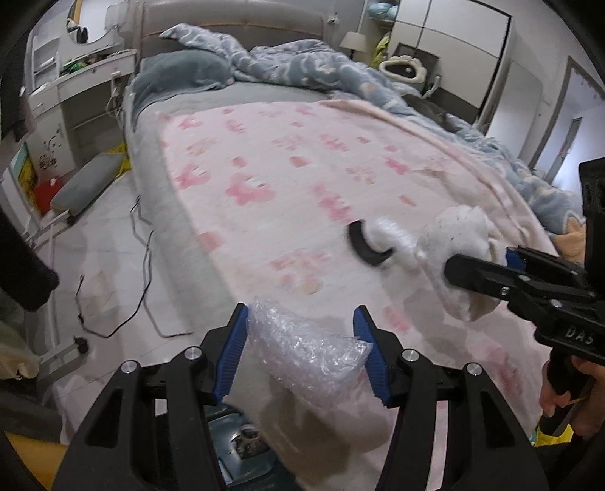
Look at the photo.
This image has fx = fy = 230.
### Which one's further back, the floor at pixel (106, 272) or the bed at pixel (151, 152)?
The floor is the more distant one.

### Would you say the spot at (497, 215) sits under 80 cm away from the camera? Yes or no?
Yes

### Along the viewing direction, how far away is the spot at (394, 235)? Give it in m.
The spot at (394, 235) sits about 0.213 m away.

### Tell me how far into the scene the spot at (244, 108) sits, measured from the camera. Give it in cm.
It's roughly 46.9 cm from the lens.

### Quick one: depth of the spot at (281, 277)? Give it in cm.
19.6 cm, roughly.

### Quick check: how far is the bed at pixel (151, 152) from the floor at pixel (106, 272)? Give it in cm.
Somewhere around 51.0 cm.

